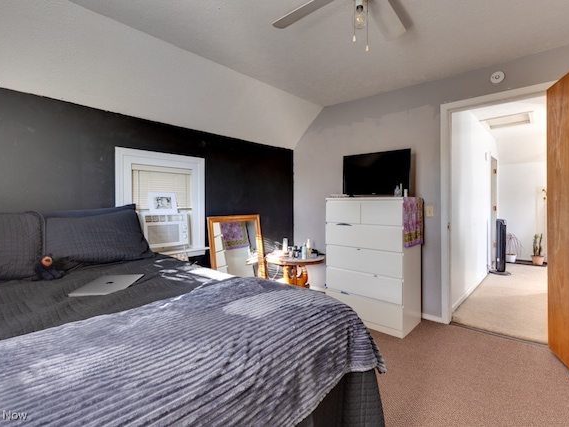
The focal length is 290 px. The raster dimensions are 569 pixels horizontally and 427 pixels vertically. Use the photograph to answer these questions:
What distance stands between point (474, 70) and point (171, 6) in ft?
8.12

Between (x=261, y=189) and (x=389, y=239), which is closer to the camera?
(x=389, y=239)

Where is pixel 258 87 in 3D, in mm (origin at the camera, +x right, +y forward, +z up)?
(-254, 2856, 1255)

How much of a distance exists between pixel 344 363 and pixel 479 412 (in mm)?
1087

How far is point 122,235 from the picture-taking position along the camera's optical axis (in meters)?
1.97

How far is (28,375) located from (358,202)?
2470mm

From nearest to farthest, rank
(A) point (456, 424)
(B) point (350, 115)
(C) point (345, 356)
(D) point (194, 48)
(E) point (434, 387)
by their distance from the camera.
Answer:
(C) point (345, 356), (A) point (456, 424), (E) point (434, 387), (D) point (194, 48), (B) point (350, 115)

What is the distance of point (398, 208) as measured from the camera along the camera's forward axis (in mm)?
2427

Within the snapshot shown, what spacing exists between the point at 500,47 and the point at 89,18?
286 centimetres

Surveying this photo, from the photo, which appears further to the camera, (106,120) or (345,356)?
(106,120)

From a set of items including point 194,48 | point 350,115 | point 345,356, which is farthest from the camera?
point 350,115

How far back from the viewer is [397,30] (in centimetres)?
169

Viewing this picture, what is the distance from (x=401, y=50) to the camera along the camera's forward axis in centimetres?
219

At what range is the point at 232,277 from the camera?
4.78 ft

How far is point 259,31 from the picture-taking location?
1.98 meters

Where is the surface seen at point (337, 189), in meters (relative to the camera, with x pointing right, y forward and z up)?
(0.65, 3.47, 0.29)

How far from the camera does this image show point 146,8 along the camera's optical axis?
5.75 feet

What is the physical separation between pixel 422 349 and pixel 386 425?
3.08 ft

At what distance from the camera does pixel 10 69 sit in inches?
72.0

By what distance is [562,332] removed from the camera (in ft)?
6.39

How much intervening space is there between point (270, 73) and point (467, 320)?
301 cm

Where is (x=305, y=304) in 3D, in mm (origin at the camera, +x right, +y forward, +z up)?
(82, 1085, -346)

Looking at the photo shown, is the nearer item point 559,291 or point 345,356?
point 345,356
